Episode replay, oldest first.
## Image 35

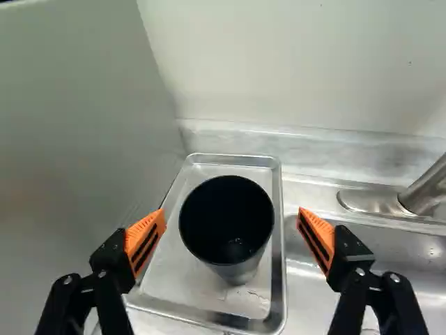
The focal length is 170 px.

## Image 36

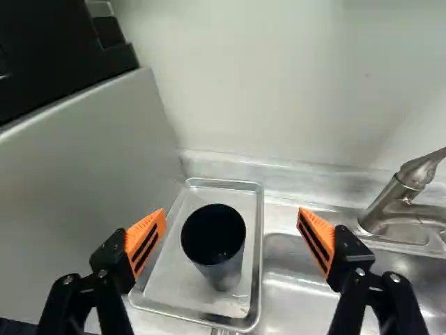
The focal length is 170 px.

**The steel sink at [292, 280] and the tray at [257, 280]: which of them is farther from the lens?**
the steel sink

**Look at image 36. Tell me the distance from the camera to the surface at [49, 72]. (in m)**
roughly 0.170 m

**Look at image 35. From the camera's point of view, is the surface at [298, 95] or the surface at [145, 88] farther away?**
the surface at [298, 95]

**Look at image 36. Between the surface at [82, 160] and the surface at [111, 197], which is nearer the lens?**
the surface at [82, 160]

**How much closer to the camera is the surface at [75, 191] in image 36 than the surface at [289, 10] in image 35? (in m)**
0.037 m

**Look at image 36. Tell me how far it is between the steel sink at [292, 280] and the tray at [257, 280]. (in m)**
roughly 0.243 m

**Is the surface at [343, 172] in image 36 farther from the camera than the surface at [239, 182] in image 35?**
yes

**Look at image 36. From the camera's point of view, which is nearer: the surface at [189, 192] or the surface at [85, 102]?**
the surface at [85, 102]

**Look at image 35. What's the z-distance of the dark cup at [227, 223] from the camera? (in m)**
roughly 0.230 m

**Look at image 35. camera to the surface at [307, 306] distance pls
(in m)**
roughly 0.393 m

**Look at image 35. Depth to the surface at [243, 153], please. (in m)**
roughly 0.415 m

